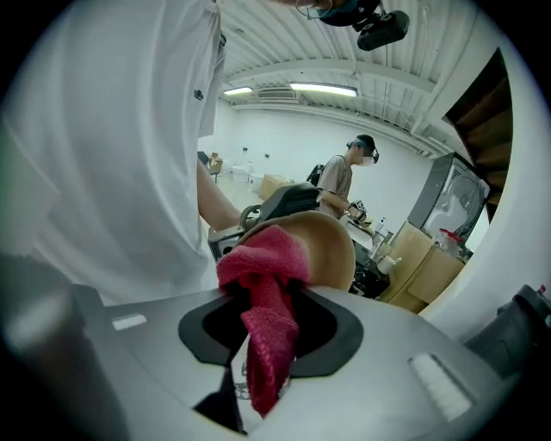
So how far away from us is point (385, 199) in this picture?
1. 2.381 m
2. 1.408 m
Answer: 1.
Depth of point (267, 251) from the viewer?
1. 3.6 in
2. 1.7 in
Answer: 1.
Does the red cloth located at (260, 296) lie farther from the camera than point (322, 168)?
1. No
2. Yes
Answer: 1.
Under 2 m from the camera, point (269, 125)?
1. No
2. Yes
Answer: 1.
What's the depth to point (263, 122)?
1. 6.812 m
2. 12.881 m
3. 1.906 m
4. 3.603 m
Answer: 4.
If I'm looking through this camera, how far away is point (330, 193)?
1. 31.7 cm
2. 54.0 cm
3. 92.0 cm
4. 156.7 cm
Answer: 3.
